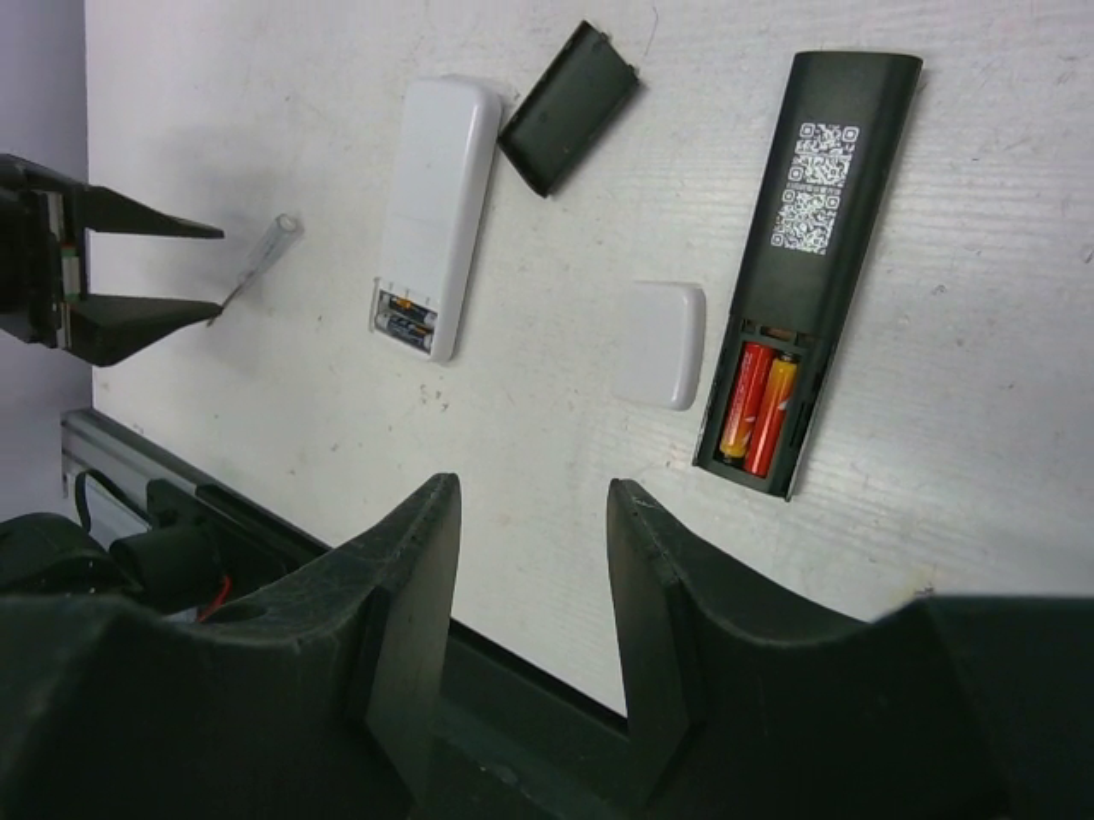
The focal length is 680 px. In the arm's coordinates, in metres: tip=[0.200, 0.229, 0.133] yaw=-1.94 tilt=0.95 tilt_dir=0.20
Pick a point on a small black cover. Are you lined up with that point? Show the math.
Small black cover: at (587, 84)
Going straight down, the gripper lands at: (736, 428)
Offset right in the picture ≈ -0.070 m
Offset up in the picture ≈ 0.137 m
Picture right, in the arm's axes = (cos(yaw), sin(yaw)) = (cos(-1.94), sin(-1.94)) = (-0.361, -0.933)
Picture up, in the arm's axes = (-sin(yaw), cos(yaw)) = (0.933, -0.361)
Move = offset right × picture right + offset up × picture up = -0.070 × (-0.361, -0.933) + 0.137 × (0.933, -0.361) = (0.153, 0.016) m
New position = tip + move = (0.200, 0.229) + (0.153, 0.016) = (0.353, 0.245) m
Distance to move = √(0.153² + 0.016²) = 0.154 m
Lined up (within 0.02 m)? 0.154 ≥ 0.02, so no
